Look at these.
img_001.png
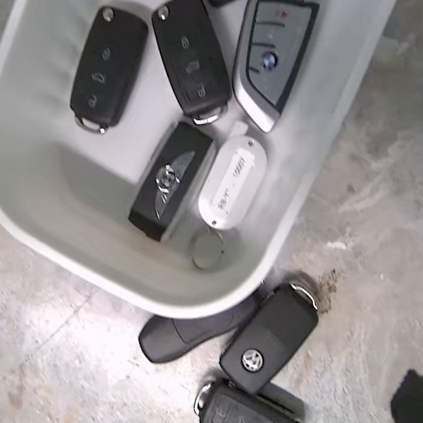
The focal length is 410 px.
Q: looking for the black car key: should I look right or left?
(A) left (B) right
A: (A) left
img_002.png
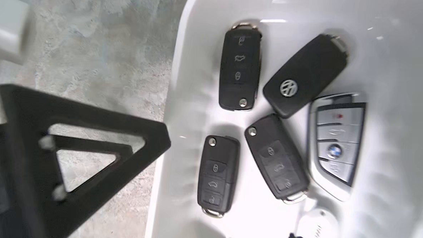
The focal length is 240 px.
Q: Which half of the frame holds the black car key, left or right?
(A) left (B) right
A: (B) right
